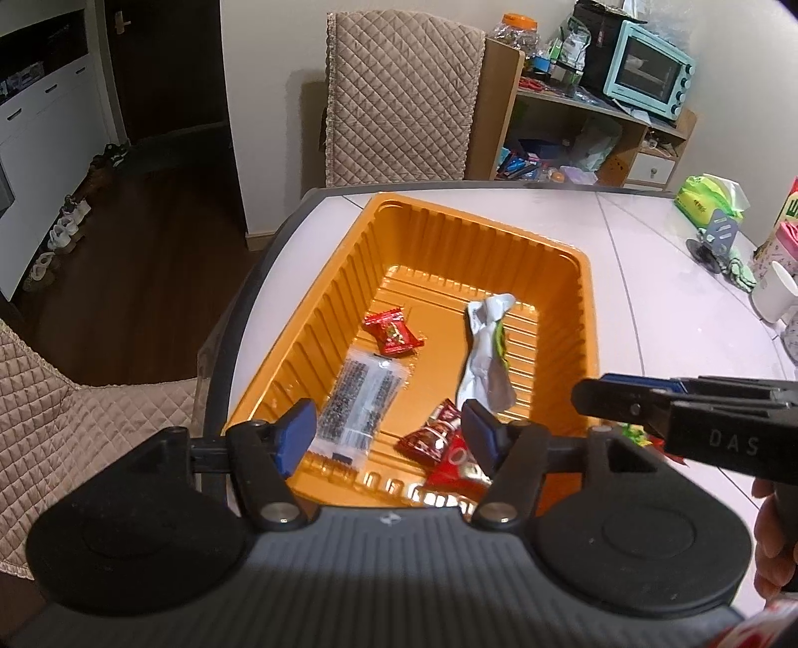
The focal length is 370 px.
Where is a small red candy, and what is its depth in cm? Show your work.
Position in the image: (393, 333)
Edges: (377, 343), (406, 323)
Span in pixels = sqrt((406 - 377)^2 + (343 - 323)^2) = 35 px
Actual span ≈ 2.9 cm
Distance = focal length * actual span / span in pixels = 370 * 2.9 / 35 = 30.7 cm
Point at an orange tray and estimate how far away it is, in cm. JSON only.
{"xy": [309, 319], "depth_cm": 24.6}
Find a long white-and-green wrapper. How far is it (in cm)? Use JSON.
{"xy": [487, 357], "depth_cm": 28.1}
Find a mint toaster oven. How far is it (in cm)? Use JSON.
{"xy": [649, 70], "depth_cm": 86.1}
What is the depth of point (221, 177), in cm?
180.1
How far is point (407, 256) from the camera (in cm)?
36.6
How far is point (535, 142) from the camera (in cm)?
120.3
